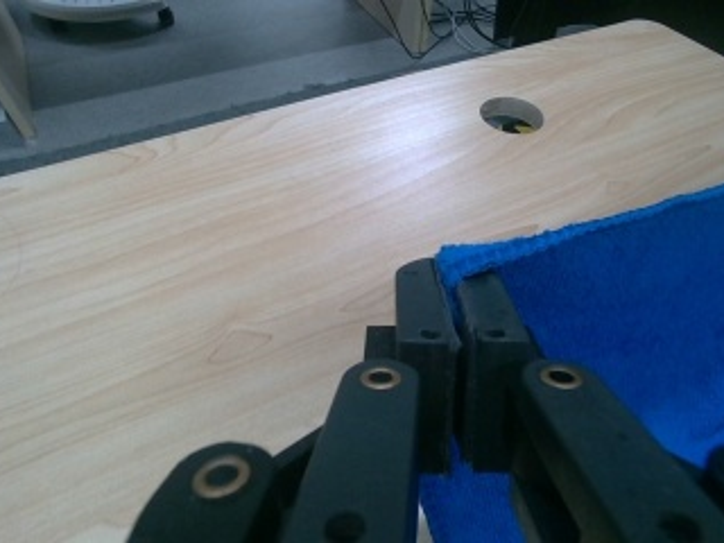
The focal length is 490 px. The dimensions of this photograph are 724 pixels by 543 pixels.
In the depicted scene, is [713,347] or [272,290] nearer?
[713,347]

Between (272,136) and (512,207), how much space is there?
17.3 centimetres

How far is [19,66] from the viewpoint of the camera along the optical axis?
4.581 feet

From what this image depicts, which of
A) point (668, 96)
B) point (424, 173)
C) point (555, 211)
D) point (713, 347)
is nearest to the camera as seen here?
point (713, 347)

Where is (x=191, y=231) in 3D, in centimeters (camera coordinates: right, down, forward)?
(-9.9, -2.3, 29.2)

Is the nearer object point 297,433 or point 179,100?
point 297,433

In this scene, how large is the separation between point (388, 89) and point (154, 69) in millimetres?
1328

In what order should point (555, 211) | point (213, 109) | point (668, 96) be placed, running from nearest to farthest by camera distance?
point (555, 211) < point (668, 96) < point (213, 109)

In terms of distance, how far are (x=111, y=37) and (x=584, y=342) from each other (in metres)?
1.831

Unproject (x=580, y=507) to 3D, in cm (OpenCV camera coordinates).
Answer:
(2.4, 2.6, 5.3)

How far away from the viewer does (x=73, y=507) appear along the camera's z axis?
19.8 cm

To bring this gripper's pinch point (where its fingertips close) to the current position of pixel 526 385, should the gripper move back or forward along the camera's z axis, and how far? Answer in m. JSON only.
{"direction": "back", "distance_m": 0.044}

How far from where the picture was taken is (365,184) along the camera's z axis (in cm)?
31.9

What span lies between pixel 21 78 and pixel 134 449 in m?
1.531

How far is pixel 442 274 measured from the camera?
0.108 meters

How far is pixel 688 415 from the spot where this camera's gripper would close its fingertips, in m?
0.160

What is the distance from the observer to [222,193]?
31.3cm

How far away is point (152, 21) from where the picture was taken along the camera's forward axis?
165.7 centimetres

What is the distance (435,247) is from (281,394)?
0.121 metres

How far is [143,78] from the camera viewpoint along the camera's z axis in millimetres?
1444

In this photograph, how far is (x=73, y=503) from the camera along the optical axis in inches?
7.84

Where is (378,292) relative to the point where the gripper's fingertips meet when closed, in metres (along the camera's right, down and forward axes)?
(-0.007, 0.004, 0.152)

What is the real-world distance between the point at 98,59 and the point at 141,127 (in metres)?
0.396

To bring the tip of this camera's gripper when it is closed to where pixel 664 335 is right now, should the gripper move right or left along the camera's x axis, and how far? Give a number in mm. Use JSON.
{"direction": "right", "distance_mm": 96}

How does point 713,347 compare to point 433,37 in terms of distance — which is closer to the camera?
point 713,347

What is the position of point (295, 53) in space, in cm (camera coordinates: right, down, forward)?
(-20.6, -68.4, 154.8)

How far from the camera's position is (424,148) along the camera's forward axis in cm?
34.4
